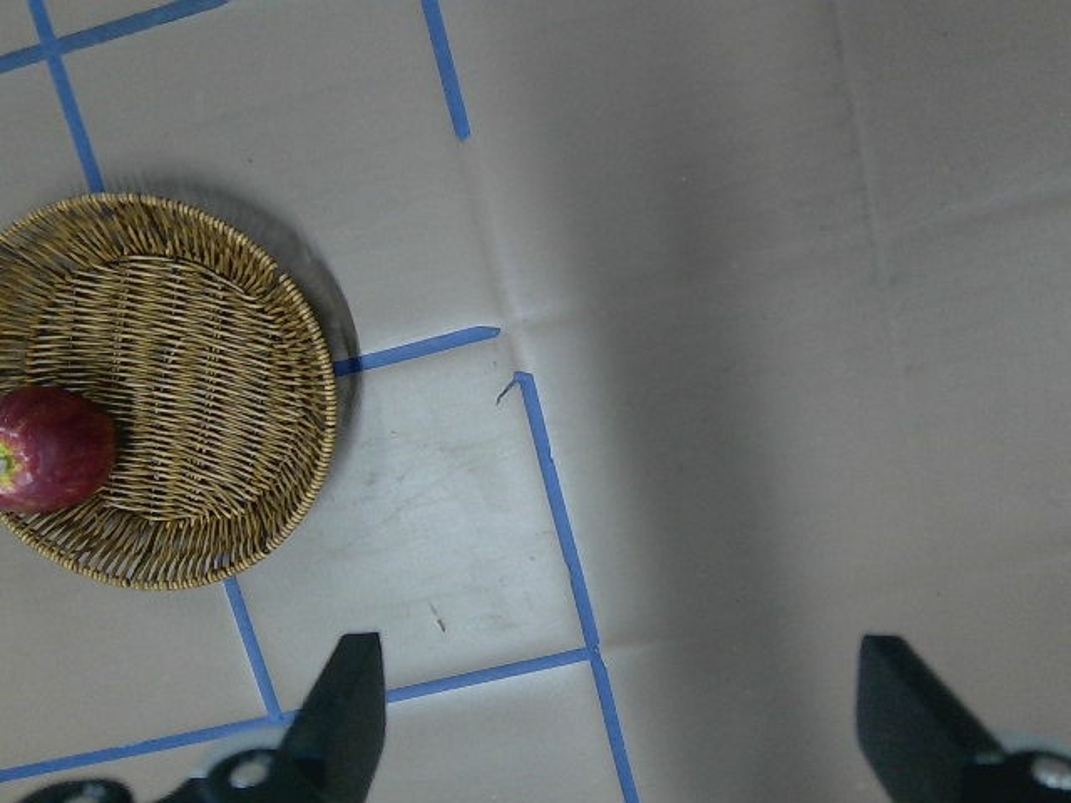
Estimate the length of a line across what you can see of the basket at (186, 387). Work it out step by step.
True span ≈ 24.5 cm
Edges: (169, 199), (169, 589)
Apparent span = 589 - 199 = 390 px
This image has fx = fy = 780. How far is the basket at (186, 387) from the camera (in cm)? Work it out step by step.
Depth = focal length · true span / apparent span = 780 · 24.5 / 390 = 49.0 cm
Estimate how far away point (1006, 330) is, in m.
0.507
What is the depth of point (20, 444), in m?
0.438
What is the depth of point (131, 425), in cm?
50.1
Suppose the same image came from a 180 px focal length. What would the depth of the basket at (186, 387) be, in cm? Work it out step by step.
Depth = focal length · true span / apparent span = 180 · 24.5 / 390 = 11.3 cm
